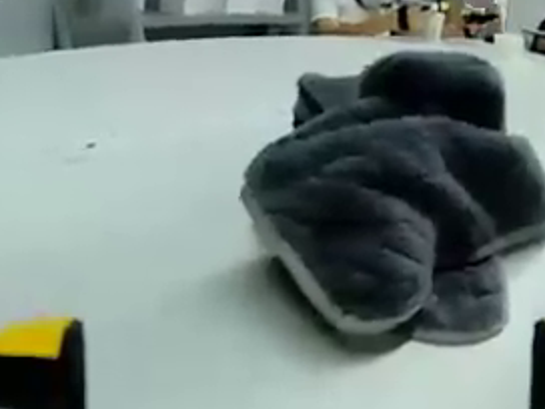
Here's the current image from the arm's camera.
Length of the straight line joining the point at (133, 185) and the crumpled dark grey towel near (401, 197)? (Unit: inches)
8.6
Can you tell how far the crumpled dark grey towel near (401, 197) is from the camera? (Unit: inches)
8.3
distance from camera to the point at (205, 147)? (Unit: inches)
16.2
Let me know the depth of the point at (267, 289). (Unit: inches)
9.4
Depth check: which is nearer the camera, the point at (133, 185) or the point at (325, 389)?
point at (325, 389)
